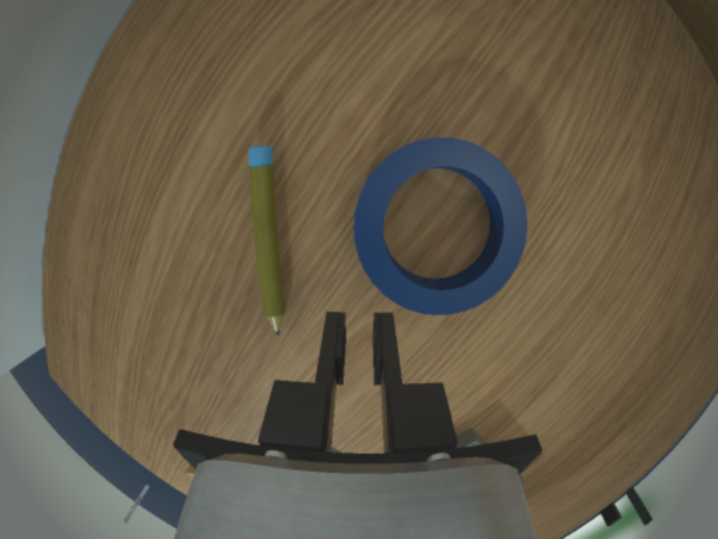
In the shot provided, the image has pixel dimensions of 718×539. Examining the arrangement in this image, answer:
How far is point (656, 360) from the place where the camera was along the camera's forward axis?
21.4 cm

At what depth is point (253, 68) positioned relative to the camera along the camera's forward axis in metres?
0.16

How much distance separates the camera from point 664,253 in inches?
7.05

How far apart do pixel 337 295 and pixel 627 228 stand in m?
0.26

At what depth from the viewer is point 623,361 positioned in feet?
0.70

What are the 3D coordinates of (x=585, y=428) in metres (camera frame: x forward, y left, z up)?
(0.243, -0.280, -0.197)

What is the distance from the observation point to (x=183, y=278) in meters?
0.21

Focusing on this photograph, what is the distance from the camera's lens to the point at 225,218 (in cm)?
19.6

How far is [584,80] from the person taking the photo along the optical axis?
5.79 inches

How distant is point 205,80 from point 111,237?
170 mm

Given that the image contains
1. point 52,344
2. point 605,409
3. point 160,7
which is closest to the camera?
point 160,7

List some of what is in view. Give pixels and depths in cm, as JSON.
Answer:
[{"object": "marker", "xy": [265, 233], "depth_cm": 18.2}]

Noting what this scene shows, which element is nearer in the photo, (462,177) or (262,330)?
(462,177)

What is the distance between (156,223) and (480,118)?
0.26 m

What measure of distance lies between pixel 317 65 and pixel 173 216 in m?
0.16

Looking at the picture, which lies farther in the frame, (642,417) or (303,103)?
(642,417)

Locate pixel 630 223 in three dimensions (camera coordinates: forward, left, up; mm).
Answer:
(176, -241, 41)

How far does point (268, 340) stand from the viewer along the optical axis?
22.2 cm
